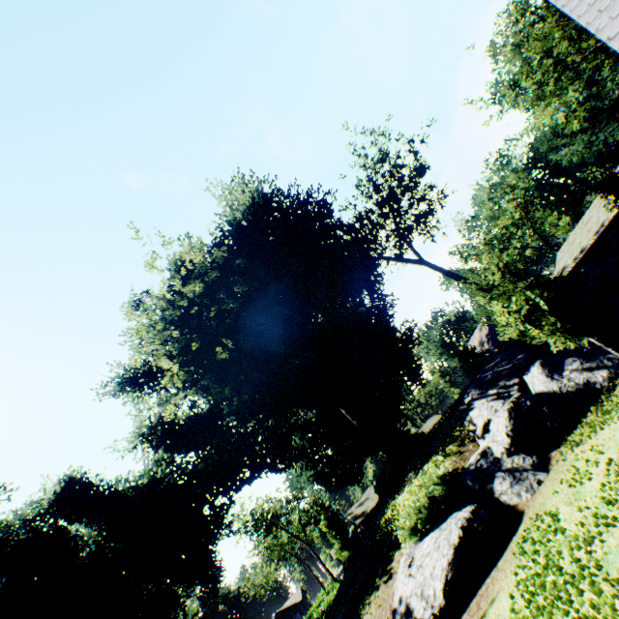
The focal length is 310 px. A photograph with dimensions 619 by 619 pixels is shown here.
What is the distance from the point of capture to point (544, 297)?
855cm

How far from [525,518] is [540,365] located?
5430mm

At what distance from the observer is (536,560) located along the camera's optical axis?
19.8 feet

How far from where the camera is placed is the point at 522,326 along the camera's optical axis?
30.8 ft

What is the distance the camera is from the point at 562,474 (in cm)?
805

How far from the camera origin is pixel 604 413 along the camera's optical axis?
8289mm

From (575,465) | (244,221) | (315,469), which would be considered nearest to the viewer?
(575,465)

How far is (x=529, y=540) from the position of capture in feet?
22.9

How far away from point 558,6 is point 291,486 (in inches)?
1922

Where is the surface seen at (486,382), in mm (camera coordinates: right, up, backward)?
(7490, -3099, -13133)

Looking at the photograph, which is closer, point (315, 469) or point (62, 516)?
point (62, 516)

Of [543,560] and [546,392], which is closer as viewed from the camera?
[543,560]

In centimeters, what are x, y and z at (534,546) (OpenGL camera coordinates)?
(479, -506, -660)

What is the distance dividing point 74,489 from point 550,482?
36.0 m

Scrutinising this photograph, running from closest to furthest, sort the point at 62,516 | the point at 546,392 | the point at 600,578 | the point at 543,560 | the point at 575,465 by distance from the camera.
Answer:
the point at 600,578 < the point at 543,560 < the point at 575,465 < the point at 546,392 < the point at 62,516

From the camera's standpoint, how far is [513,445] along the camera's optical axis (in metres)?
10.2

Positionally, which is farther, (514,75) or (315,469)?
(514,75)

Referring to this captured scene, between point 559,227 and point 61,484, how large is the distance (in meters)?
94.8

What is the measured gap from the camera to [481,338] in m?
63.6

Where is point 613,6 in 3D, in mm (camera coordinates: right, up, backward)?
(3599, 3588, -3662)

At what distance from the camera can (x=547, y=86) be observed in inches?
1555

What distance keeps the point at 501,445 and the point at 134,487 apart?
30.7 m

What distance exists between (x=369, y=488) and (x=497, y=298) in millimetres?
47818
